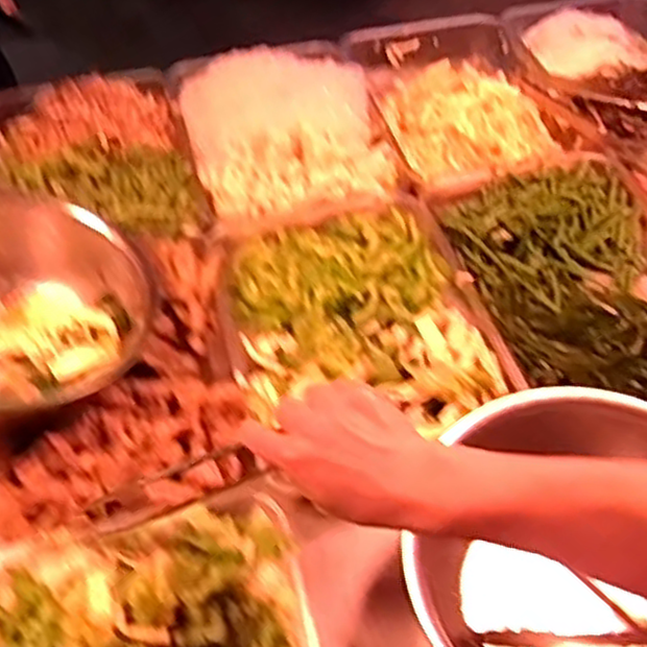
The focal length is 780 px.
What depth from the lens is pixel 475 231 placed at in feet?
2.923

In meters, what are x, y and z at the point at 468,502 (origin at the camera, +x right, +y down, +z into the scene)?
(0.085, 0.105, 0.455)

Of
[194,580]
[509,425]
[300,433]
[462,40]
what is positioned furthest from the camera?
[462,40]

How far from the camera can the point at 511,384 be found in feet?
2.444

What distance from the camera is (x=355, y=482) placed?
47.4 centimetres

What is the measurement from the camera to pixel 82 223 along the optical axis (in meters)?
0.817

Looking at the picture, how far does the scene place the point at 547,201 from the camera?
0.900 meters

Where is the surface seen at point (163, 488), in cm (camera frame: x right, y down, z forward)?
(-13.7, 14.2, 67.4)

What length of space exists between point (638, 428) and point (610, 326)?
0.136 meters

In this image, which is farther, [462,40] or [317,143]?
[462,40]

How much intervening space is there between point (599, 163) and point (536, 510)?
24.94 inches

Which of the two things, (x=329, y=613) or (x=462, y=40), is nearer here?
(x=329, y=613)

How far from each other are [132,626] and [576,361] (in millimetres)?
461

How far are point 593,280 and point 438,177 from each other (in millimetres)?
224

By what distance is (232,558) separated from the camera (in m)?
0.595

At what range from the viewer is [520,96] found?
102.4 centimetres

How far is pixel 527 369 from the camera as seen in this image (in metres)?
0.757

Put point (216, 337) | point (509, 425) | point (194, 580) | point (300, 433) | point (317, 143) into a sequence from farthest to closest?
point (317, 143) → point (216, 337) → point (509, 425) → point (194, 580) → point (300, 433)

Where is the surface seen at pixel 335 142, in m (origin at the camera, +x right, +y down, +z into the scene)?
(0.015, -0.222, 0.956)

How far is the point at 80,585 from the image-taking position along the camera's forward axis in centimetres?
57.7

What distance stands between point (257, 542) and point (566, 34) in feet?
2.892

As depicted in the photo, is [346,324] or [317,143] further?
[317,143]

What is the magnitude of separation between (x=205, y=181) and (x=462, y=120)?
1.084ft
